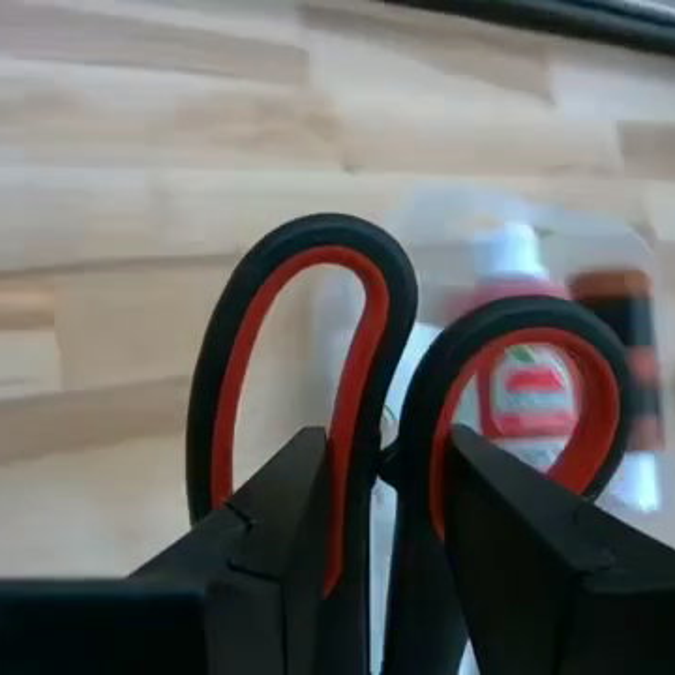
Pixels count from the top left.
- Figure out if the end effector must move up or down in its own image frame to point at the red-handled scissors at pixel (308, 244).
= up
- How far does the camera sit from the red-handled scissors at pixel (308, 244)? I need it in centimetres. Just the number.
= 9.9
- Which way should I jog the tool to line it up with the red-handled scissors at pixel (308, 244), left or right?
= left
